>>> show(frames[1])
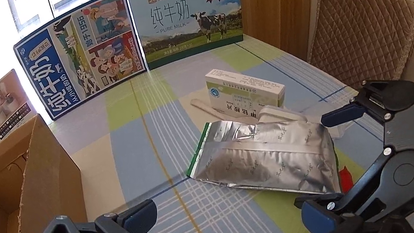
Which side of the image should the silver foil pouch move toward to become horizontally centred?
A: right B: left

B

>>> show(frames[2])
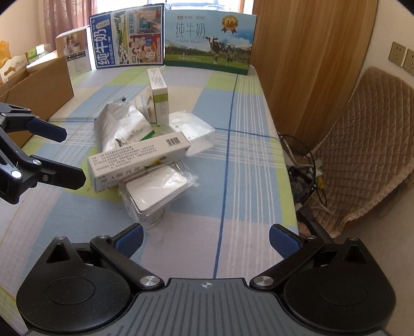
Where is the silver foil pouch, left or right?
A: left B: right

A

